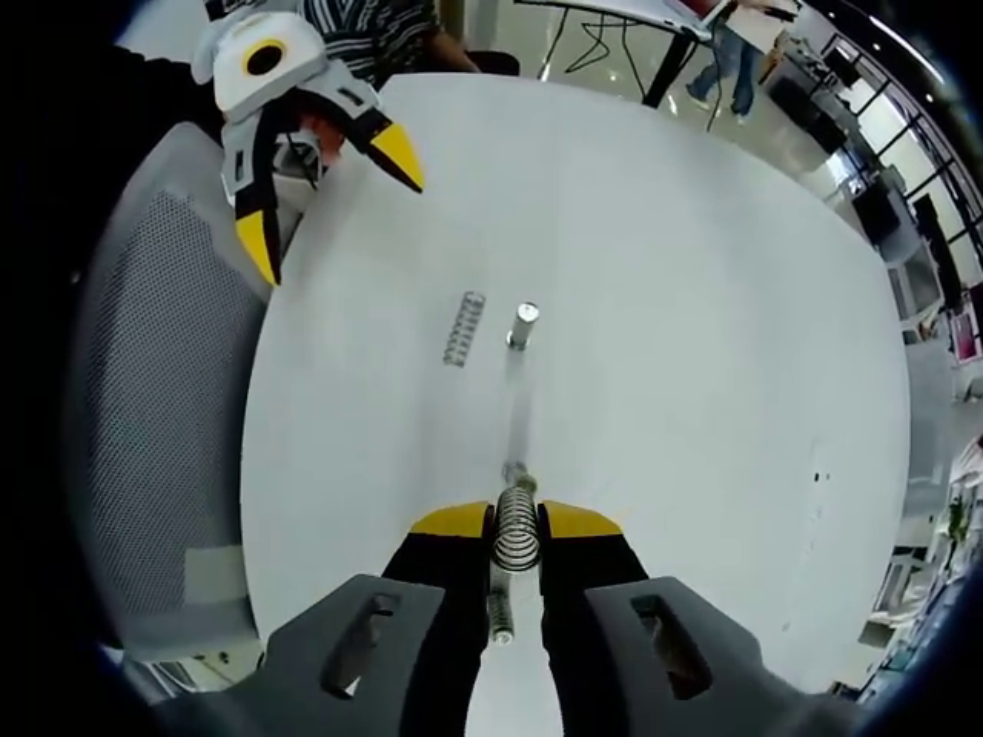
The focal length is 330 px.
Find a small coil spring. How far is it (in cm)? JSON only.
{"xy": [472, 303], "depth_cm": 23.4}
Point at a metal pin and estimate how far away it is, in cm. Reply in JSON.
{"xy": [527, 313], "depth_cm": 17.3}
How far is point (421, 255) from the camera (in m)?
0.24
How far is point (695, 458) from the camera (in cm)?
22.0
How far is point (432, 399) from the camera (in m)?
0.22
